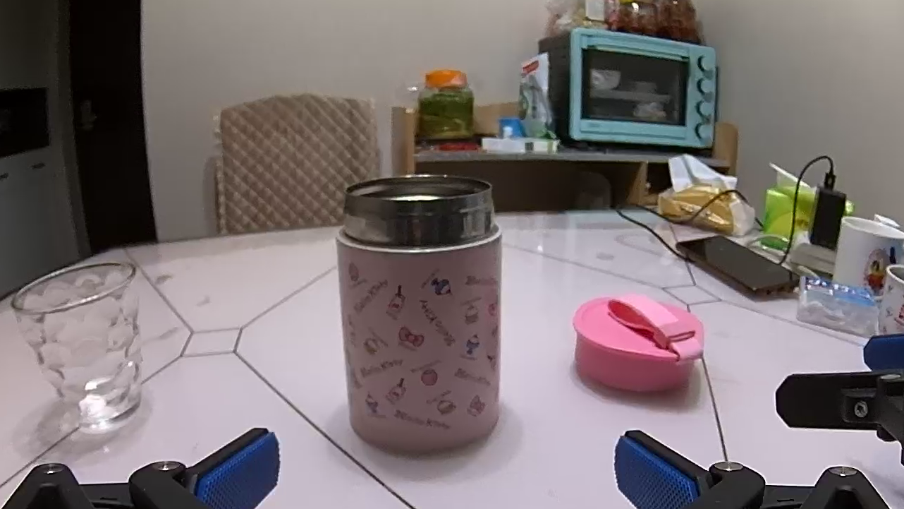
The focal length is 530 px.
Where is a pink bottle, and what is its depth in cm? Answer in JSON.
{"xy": [422, 320], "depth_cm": 23.7}
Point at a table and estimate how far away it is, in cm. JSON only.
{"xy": [586, 476], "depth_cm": 24.4}
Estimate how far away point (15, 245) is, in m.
1.931
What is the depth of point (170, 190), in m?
1.352
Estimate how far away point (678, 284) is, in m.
0.490
